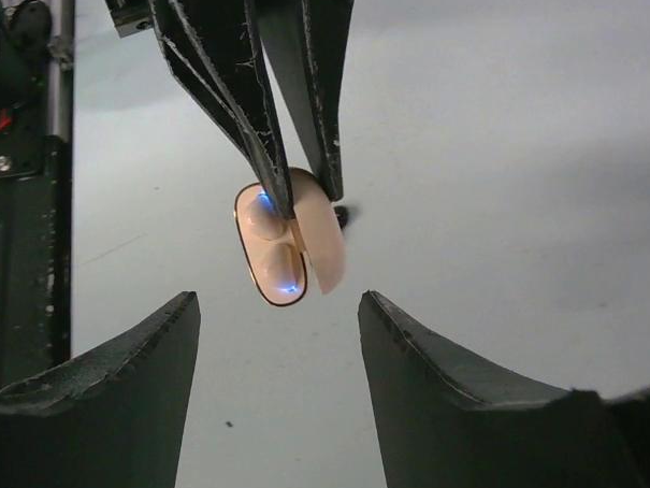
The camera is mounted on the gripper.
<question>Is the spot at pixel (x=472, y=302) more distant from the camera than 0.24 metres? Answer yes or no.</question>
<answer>yes</answer>
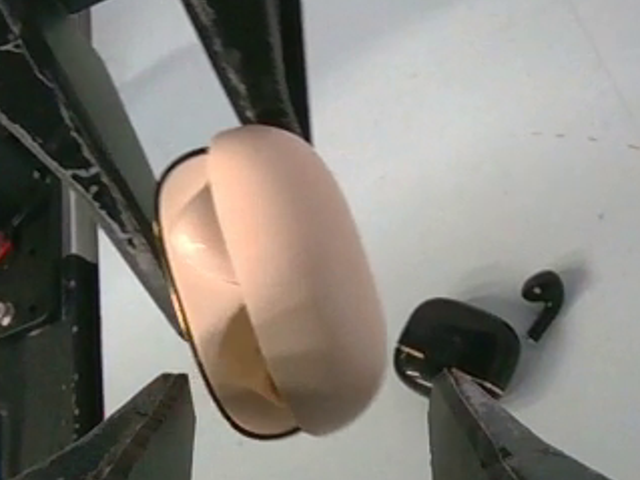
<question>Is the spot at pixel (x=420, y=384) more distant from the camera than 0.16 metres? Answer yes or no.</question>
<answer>yes</answer>
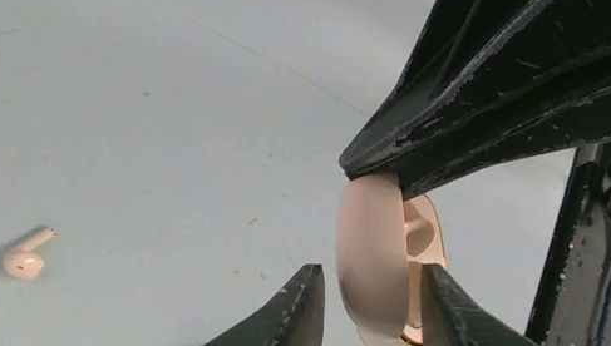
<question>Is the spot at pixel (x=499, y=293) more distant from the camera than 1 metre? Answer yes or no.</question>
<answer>no</answer>
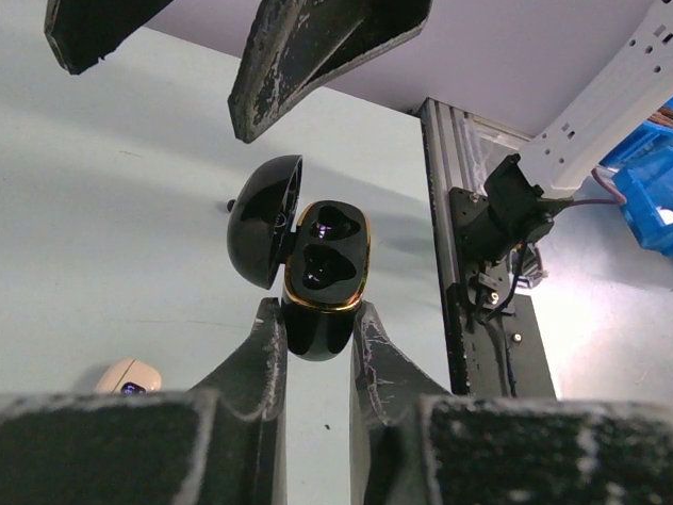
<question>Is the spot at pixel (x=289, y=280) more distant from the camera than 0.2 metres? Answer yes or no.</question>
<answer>no</answer>
